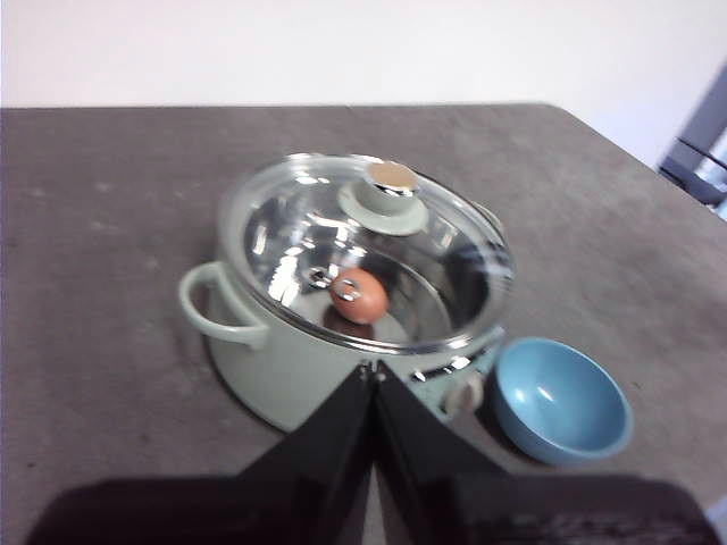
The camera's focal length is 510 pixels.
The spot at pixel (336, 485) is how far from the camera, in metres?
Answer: 0.081 metres.
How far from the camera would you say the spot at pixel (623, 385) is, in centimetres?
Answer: 55.1 centimetres.
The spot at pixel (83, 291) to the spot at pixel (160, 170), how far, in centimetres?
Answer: 21.9 centimetres.
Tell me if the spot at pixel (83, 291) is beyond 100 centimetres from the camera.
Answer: No.
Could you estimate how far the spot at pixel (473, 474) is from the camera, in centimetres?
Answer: 7.8 centimetres.
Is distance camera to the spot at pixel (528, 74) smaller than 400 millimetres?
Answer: No.
